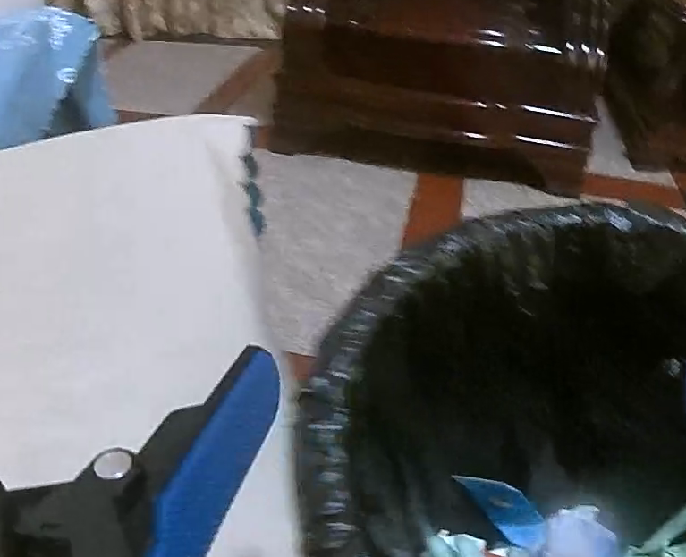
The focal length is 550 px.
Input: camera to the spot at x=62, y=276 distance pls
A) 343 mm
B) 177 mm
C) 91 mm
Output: A)
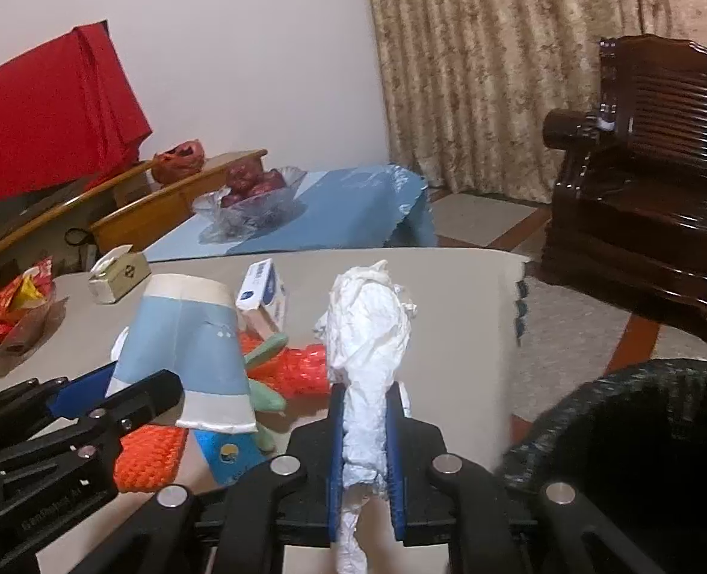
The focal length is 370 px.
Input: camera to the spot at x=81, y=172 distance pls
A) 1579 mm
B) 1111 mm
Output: B)
